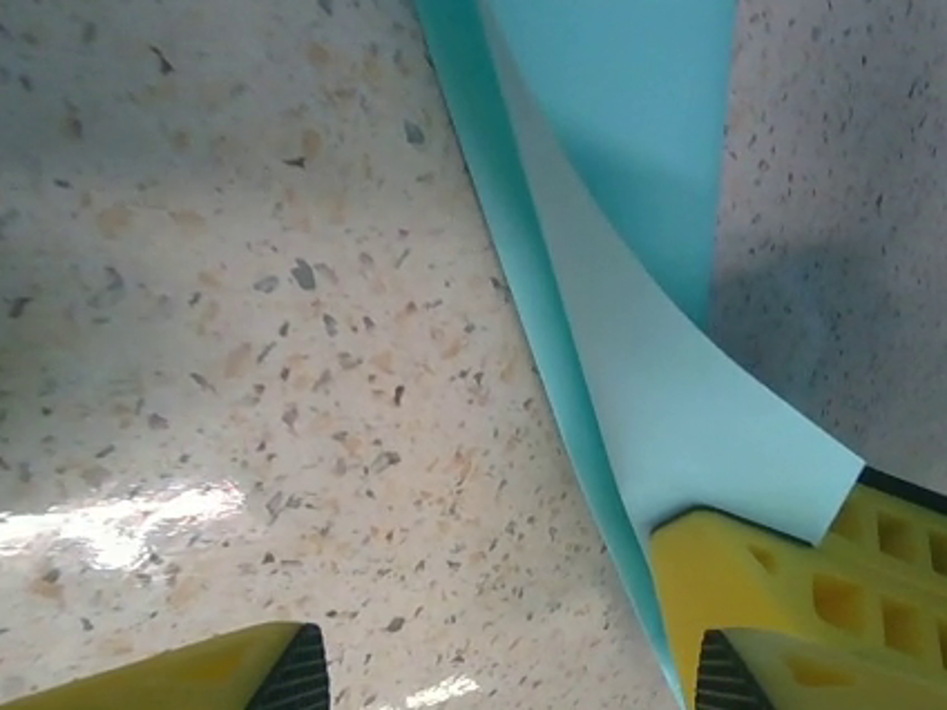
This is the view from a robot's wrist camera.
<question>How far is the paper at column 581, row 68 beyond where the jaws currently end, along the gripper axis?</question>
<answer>3.3 inches</answer>
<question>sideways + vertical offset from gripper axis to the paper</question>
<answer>Right: 0.4 inches and up: 1.9 inches</answer>
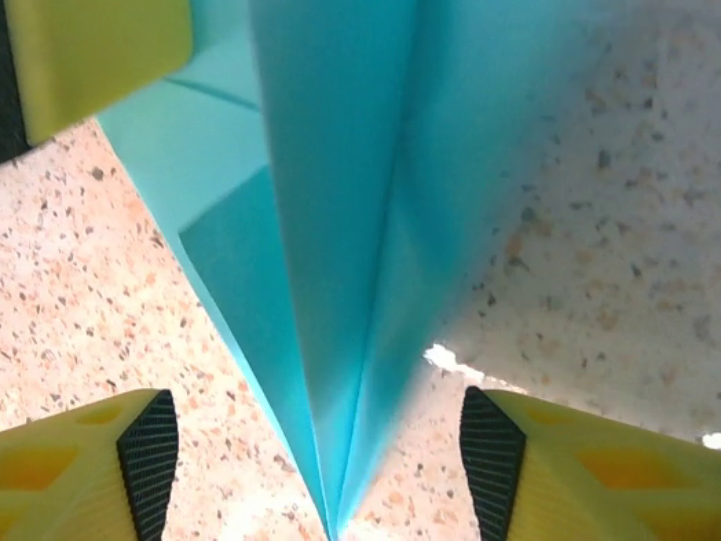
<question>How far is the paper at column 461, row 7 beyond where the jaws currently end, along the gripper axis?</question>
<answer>1.5 inches</answer>
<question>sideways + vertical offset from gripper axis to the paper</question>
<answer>Right: 1.0 inches and up: 2.5 inches</answer>
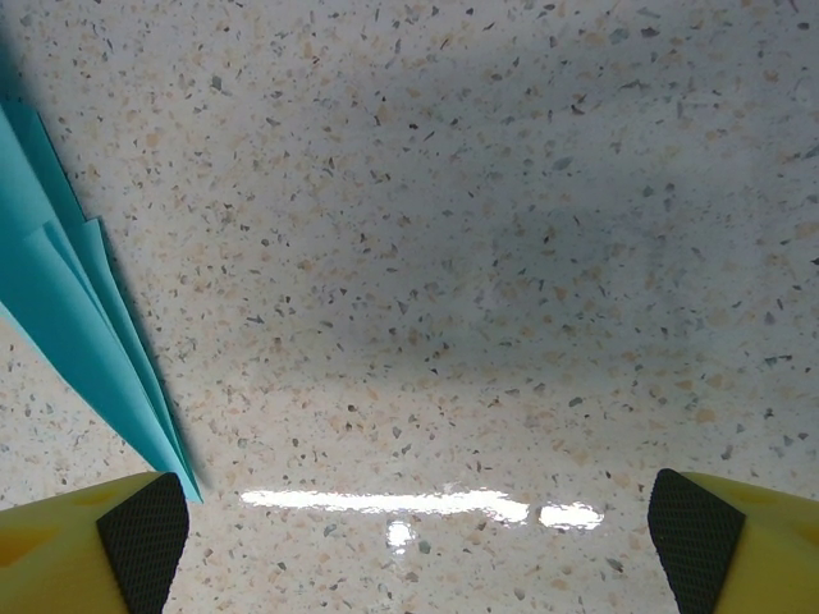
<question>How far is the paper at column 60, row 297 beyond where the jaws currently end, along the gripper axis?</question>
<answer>3.0 inches</answer>
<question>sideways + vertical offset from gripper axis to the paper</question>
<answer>Left: 4.5 inches and up: 0.2 inches</answer>
